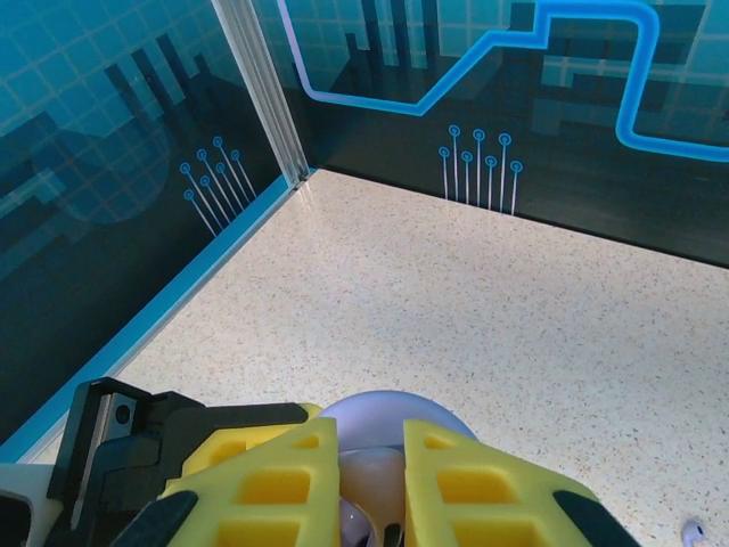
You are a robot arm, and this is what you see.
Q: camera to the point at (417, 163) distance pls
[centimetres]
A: 71.4 centimetres
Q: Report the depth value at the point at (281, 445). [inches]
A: 3.1 inches
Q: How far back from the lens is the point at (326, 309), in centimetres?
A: 62.6 centimetres
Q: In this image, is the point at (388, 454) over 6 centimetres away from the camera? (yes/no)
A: Yes
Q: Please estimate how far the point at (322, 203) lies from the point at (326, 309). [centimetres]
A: 23.4 centimetres
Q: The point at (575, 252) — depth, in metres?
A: 0.606 metres
